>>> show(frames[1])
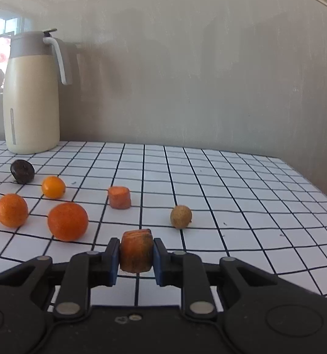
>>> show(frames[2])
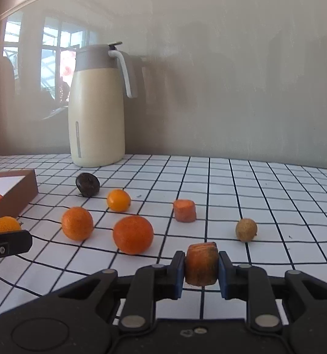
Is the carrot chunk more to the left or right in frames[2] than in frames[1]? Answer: Right.
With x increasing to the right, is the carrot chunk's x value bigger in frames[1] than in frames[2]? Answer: No.
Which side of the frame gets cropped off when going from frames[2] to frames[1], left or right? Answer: Left.
